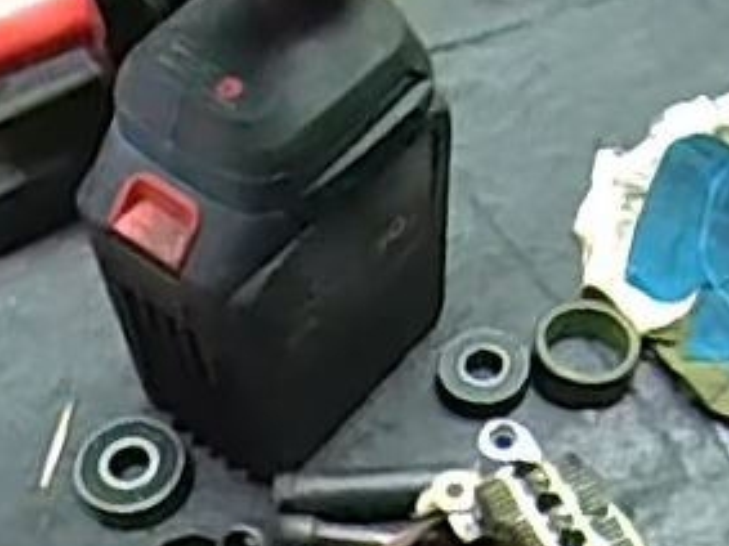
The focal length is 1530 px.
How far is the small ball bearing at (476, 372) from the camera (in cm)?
58.7
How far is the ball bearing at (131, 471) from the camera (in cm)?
56.8
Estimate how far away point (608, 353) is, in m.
0.579
